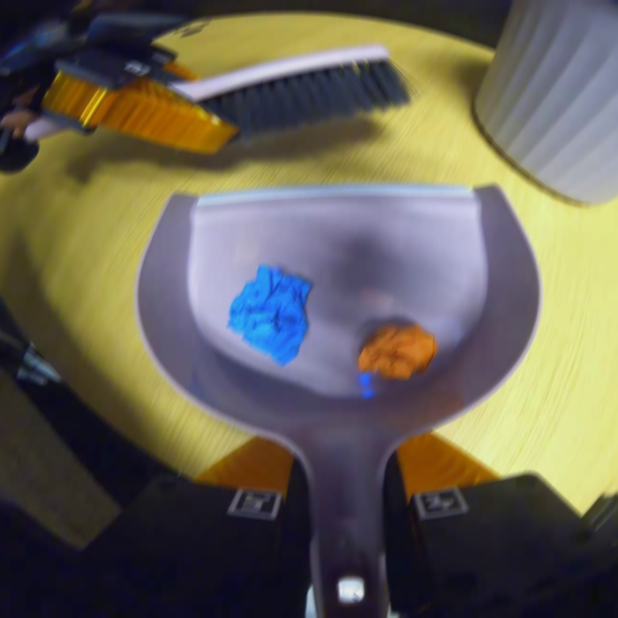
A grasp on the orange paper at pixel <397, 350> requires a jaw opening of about 4.1 centimetres.
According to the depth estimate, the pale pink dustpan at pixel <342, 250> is 17.5 centimetres from the camera.
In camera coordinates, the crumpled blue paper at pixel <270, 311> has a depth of 16.5 centimetres.
